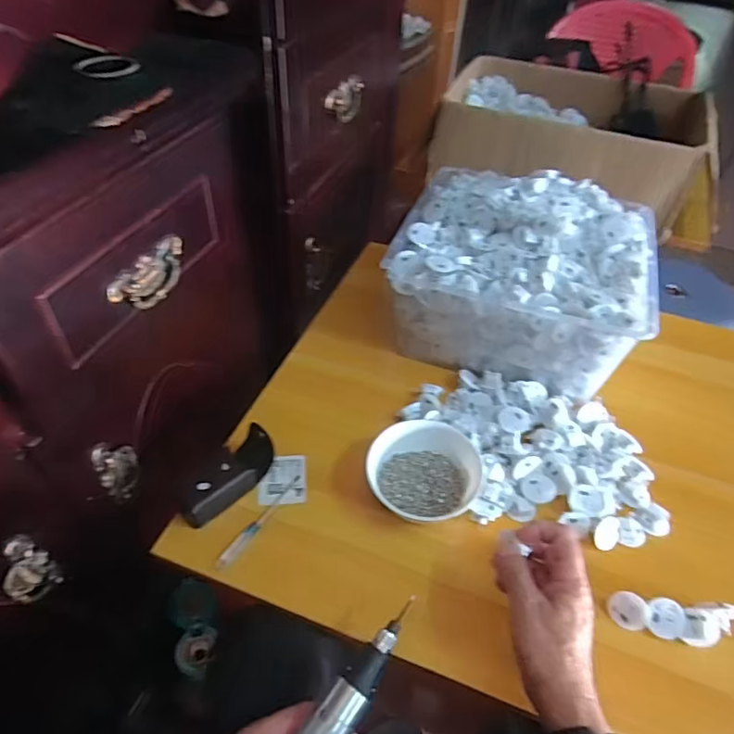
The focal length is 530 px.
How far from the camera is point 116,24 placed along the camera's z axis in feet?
1.09

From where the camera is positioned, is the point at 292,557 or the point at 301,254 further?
the point at 301,254

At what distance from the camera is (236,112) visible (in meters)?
0.52

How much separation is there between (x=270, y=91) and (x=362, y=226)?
1.125 feet

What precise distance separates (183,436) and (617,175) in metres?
0.75

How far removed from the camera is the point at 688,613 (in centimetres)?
48.0

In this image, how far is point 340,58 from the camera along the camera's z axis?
0.62 m

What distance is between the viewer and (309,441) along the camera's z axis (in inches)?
23.81

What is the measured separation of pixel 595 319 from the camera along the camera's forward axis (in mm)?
575

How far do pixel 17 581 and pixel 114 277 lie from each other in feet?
0.89

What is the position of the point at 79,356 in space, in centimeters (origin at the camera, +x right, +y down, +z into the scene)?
(-23.3, -0.9, 43.2)

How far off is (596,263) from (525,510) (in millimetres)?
314

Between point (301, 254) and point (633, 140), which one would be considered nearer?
point (301, 254)

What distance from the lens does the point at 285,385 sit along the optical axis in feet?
2.11

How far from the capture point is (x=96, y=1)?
316 millimetres

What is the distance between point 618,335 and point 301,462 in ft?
1.21

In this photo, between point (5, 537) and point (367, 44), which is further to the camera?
point (367, 44)

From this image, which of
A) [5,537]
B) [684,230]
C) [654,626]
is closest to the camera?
[5,537]

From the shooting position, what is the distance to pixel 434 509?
0.55 meters

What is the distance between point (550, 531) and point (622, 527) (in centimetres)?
13.5

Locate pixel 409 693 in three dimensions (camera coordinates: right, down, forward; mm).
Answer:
(70, 546, 892)

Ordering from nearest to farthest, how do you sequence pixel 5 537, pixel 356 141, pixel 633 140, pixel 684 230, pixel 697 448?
pixel 5 537 < pixel 697 448 < pixel 356 141 < pixel 633 140 < pixel 684 230

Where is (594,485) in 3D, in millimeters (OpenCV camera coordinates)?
(237, 123, 556)
